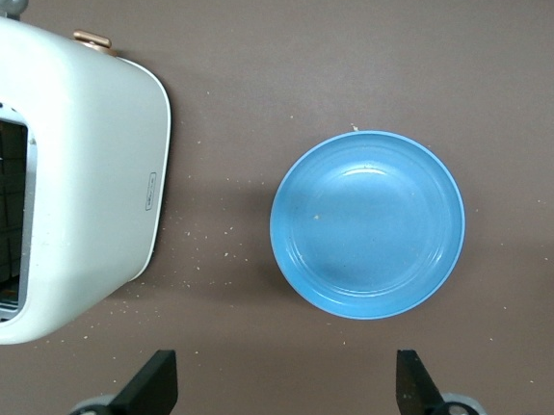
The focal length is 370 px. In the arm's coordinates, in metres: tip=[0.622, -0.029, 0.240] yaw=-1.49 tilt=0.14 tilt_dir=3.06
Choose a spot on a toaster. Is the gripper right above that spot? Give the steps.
Toaster: at (87, 114)
Spot straight below the gripper: (307, 225)
Gap right in the image ≈ -0.137 m
Gap up in the image ≈ 0.111 m
Image right, in the arm's axes = (cos(yaw), sin(yaw)) = (cos(-1.49), sin(-1.49)) = (0.081, -0.997)
Image up, in the arm's axes = (-sin(yaw), cos(yaw)) = (0.997, 0.081)
Move = gap right * image right + gap up * image up = -0.137 * (0.081, -0.997) + 0.111 * (0.997, 0.081) = (0.100, 0.146) m
Goal = tip + move = (0.622, -0.029) + (0.100, 0.146) = (0.722, 0.117) m
Length of the move = sqrt(0.100^2 + 0.146^2) = 0.177 m
Lined up (within 0.02 m)? 0.177 >= 0.02, so no
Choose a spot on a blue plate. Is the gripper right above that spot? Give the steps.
Blue plate: at (367, 220)
Spot straight below the gripper: (307, 225)
Gap right in the image ≈ 0.065 m
Gap up in the image ≈ 0.004 m
Image right, in the arm's axes = (cos(yaw), sin(yaw)) = (cos(-1.49), sin(-1.49)) = (0.081, -0.997)
Image up, in the arm's axes = (-sin(yaw), cos(yaw)) = (0.997, 0.081)
Move = gap right * image right + gap up * image up = 0.065 * (0.081, -0.997) + 0.004 * (0.997, 0.081) = (0.009, -0.064) m
Goal = tip + move = (0.622, -0.029) + (0.009, -0.064) = (0.631, -0.093) m
Length of the move = sqrt(0.009^2 + (-0.064)^2) = 0.065 m
Lined up (within 0.02 m)? 0.065 >= 0.02, so no
